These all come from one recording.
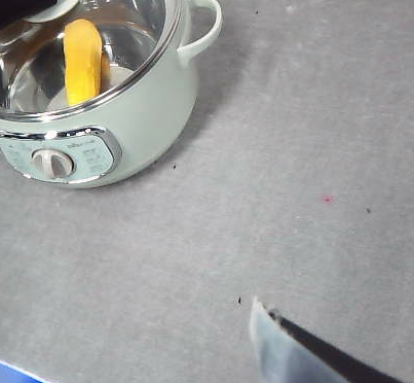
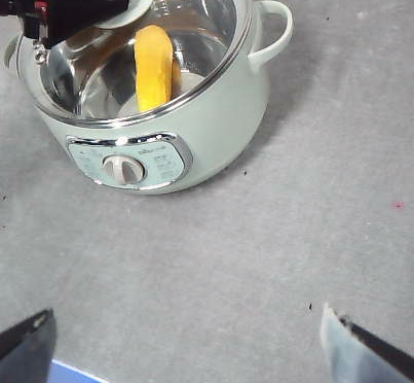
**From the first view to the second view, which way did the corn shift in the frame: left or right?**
Right.

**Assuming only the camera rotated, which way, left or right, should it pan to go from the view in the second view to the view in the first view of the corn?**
Right.

